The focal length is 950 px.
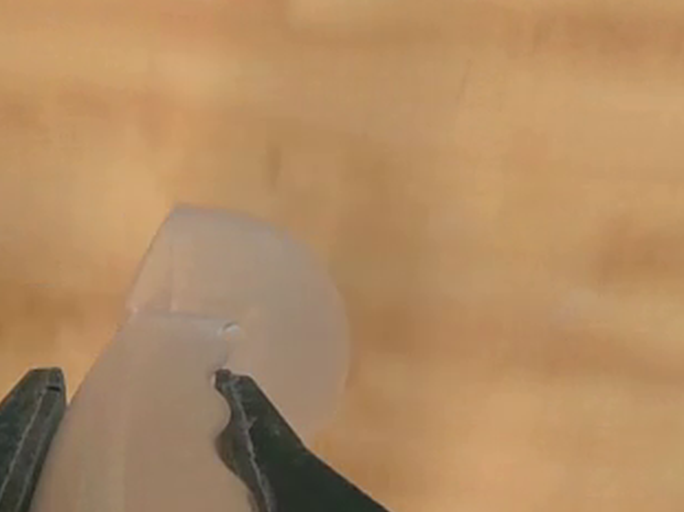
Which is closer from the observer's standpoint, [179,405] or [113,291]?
[179,405]

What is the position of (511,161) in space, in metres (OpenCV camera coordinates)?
(0.060, -0.035, 0.371)

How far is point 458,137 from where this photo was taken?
37.4 cm

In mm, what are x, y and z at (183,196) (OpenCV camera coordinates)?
(-64, -24, 375)

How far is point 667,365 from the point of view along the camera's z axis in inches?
14.03

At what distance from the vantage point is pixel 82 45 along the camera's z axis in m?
0.39

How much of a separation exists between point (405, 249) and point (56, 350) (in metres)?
0.14

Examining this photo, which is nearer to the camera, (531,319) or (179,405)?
(179,405)

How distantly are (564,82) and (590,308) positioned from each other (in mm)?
84

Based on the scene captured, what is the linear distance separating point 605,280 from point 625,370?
0.03 metres

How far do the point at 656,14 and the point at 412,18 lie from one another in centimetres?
8.6

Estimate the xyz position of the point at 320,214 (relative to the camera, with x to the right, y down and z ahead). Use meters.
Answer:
(-0.010, -0.016, 0.371)

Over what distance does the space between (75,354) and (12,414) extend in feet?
0.84

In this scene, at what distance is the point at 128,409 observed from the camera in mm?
121

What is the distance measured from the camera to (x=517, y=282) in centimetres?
36.4

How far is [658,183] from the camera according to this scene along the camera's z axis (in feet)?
1.21

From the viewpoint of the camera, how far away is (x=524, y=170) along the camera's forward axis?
0.37m

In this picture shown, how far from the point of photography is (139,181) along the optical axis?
377 millimetres

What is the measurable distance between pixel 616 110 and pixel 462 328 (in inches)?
3.81

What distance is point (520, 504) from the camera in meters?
0.35

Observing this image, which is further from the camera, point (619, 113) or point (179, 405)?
point (619, 113)
